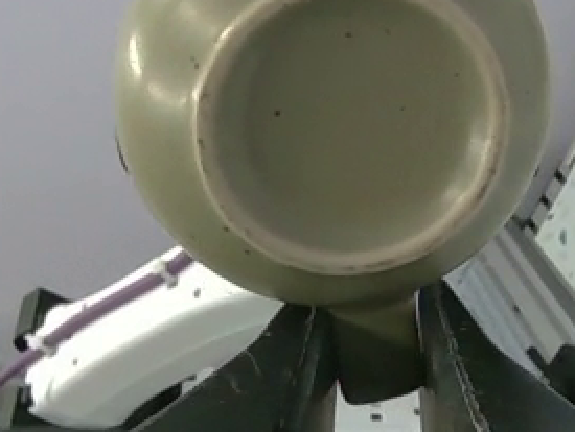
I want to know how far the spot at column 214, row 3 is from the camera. approx. 10.8 cm
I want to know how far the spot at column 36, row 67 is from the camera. approx. 69.6 cm
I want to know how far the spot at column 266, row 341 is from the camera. approx. 11.1 cm
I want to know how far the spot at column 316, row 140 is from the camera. approx. 11.4 cm
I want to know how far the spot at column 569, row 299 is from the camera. approx. 71.5 cm
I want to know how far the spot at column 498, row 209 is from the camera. approx. 11.8 cm
